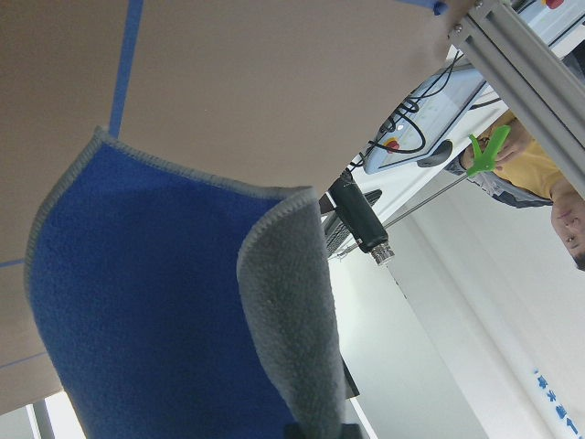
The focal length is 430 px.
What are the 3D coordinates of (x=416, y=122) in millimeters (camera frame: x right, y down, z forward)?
(258, -209, 890)

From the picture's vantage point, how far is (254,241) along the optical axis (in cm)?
14.8

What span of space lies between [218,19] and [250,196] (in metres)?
0.230

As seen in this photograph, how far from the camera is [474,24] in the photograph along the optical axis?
1.600 feet

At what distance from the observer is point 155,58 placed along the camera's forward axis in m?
0.351

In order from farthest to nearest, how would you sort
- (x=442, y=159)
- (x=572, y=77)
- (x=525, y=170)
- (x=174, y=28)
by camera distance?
(x=525, y=170) → (x=442, y=159) → (x=572, y=77) → (x=174, y=28)

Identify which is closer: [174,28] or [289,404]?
[289,404]

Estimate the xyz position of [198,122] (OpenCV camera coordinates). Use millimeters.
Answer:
(-98, -105, 445)

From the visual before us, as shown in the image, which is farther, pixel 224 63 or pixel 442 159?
pixel 442 159

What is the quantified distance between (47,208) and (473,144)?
1.193 m

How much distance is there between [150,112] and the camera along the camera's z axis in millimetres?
401

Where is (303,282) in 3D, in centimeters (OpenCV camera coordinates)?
(0.4, 2.2, 15.3)

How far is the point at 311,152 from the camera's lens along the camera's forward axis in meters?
0.620

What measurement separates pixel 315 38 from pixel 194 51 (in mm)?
126

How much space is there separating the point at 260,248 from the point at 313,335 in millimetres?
39

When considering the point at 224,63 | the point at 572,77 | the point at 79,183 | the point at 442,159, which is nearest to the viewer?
the point at 79,183

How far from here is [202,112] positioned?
17.16 inches

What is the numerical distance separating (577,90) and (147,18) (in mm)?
404

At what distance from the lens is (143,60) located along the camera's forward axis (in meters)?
0.347

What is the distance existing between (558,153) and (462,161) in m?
0.909

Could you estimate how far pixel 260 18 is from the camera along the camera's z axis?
36.7 centimetres

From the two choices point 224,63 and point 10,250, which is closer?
point 224,63

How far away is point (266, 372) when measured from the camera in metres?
0.167
